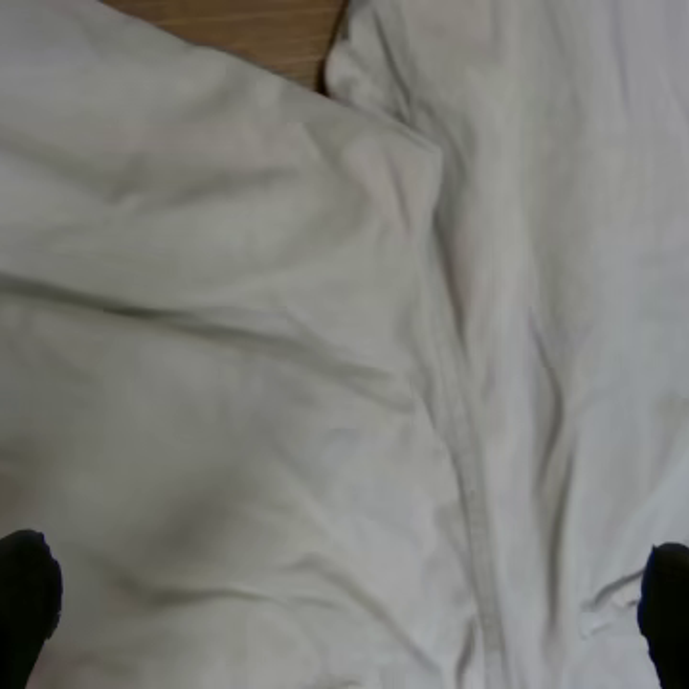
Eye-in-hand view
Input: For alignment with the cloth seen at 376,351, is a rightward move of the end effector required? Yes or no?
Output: yes
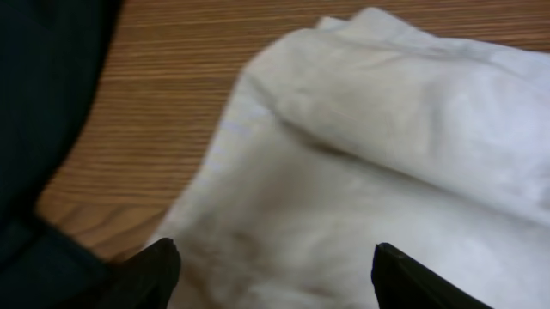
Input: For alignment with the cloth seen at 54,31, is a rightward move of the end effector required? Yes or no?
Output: no
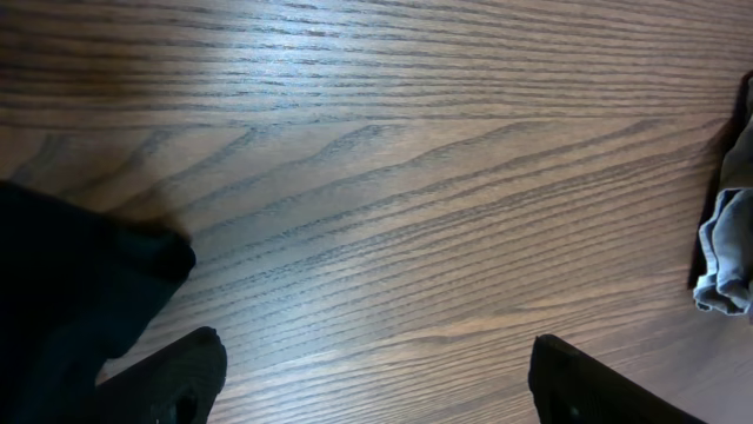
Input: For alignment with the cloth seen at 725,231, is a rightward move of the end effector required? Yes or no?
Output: yes
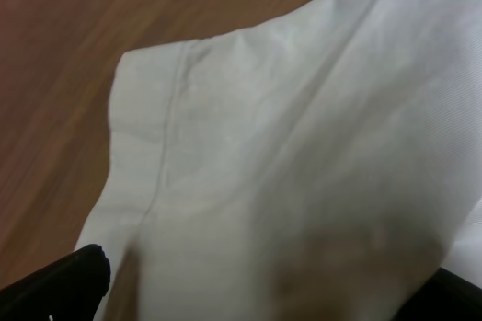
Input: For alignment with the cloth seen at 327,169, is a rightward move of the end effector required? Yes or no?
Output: yes
